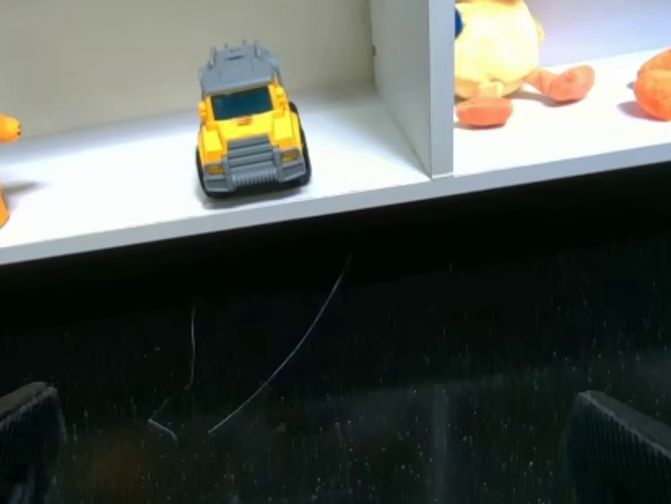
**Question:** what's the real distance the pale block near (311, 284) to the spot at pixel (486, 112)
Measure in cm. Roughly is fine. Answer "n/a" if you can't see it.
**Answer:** n/a

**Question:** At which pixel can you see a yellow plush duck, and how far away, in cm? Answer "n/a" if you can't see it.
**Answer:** (496, 49), 34 centimetres

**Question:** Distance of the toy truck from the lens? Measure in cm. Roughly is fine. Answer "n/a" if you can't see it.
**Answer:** It's about 28 centimetres away.

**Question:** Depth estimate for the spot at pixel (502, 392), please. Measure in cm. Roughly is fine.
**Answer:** The camera is 29 centimetres from the spot at pixel (502, 392).

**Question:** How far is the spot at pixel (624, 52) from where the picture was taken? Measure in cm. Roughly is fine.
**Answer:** 45 centimetres or so.

